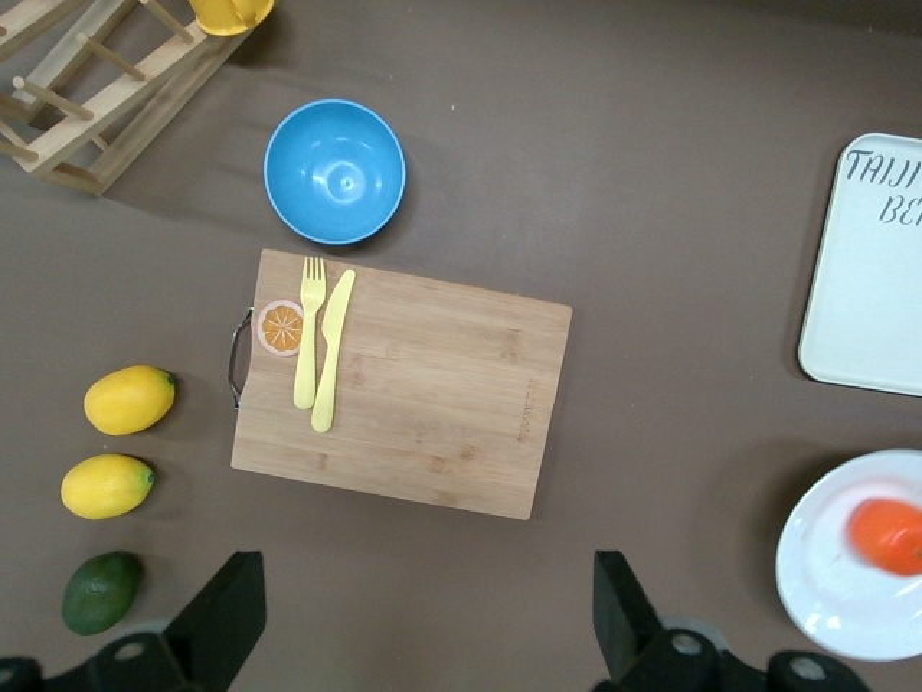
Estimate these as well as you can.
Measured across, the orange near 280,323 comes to 4.7 centimetres.
